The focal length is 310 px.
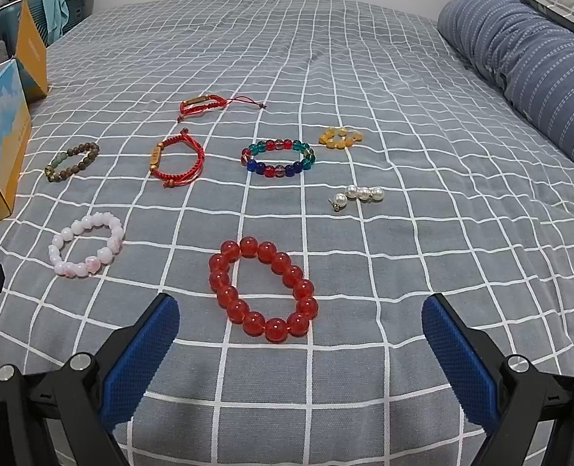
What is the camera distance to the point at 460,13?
65.0 cm

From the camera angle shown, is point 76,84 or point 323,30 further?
point 323,30

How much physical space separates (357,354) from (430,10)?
130.4 cm

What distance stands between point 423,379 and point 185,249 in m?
0.185

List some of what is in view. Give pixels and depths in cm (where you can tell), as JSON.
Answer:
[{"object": "red bead bracelet", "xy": [263, 288]}, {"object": "multicoloured glass bead bracelet", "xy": [277, 157]}, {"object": "grey checked bedspread", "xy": [396, 86], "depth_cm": 50.2}]

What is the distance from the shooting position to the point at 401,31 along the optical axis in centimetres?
79.6

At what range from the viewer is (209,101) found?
39.3 centimetres

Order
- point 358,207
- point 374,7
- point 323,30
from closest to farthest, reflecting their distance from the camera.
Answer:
point 358,207, point 323,30, point 374,7

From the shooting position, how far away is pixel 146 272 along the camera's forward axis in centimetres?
20.5

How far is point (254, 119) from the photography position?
352 mm

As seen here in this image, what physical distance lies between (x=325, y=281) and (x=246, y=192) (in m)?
0.107

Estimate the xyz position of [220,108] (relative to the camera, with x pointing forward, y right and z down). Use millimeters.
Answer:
(378, -89, -162)

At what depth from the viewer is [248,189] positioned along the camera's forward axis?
0.884ft

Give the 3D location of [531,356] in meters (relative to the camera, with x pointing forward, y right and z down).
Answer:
(0.159, 0.174, 0.094)

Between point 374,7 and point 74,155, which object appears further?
point 374,7

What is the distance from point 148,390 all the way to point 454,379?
155 mm

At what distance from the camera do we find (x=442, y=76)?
0.590 metres

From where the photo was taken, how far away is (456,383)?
79mm
